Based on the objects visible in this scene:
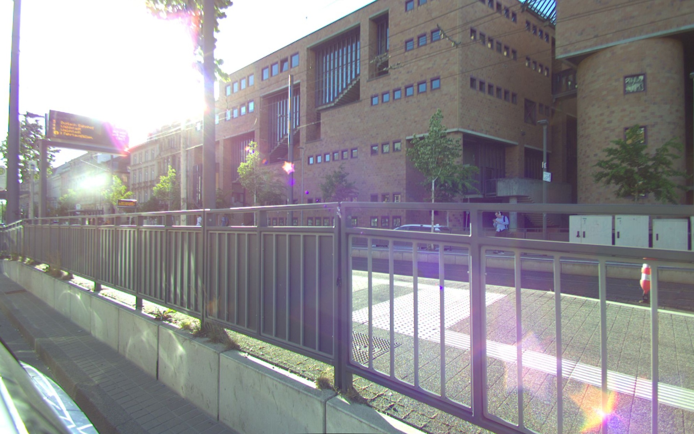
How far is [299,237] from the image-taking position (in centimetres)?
2068

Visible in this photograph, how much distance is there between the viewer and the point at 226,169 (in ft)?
165

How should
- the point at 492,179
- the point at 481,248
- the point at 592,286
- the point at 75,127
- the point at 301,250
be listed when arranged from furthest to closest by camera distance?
the point at 492,179, the point at 301,250, the point at 481,248, the point at 75,127, the point at 592,286

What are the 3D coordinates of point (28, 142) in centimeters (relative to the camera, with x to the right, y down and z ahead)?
(-1268, -289, 1462)

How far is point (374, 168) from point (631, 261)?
23475 millimetres

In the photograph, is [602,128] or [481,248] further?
[602,128]

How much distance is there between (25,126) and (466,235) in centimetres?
1838

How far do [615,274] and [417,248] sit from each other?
9.56m

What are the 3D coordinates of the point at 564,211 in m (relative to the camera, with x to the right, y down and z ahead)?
(20.71, -0.39, 33.51)

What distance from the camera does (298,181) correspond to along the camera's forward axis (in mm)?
39334

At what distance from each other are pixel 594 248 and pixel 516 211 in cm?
1937

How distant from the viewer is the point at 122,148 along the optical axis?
30.2ft

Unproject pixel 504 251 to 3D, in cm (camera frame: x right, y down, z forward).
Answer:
(599, 128, 1330)

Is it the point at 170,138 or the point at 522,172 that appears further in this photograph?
the point at 170,138

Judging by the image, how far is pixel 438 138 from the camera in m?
14.3

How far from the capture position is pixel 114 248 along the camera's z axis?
417 centimetres

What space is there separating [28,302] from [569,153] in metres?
48.0

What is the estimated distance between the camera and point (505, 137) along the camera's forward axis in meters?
31.3

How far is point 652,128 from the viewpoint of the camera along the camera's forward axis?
22659 millimetres

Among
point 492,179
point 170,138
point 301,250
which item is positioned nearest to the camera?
point 301,250

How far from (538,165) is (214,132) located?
4016 centimetres

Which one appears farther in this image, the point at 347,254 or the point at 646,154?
the point at 646,154

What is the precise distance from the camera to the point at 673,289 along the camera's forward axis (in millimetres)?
7483
